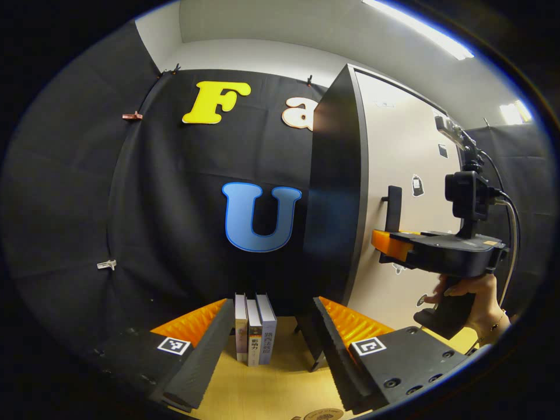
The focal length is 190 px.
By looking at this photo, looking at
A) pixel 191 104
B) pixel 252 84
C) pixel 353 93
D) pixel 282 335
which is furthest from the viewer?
pixel 252 84

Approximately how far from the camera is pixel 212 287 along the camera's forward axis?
681 mm

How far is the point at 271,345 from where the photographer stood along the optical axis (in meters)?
0.372

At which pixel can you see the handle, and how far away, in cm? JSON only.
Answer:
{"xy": [393, 207], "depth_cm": 26.8}

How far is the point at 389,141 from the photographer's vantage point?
1.001 ft

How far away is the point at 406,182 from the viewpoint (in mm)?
308

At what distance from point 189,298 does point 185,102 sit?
0.999 meters

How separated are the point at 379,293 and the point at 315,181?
401 millimetres

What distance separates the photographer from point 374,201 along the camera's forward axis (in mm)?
300

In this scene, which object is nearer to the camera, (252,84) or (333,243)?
(333,243)

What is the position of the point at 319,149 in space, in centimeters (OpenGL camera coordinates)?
(12.3, 20.9, -53.5)

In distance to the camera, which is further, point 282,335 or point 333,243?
point 282,335

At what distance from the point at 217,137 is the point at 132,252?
660mm

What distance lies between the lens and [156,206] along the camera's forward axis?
616mm

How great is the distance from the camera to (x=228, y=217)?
0.694 m

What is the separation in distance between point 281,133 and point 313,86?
49.1 centimetres

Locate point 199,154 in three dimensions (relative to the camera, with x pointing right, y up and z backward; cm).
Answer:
(-31.8, 25.1, -66.6)

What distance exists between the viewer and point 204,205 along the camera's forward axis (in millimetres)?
674
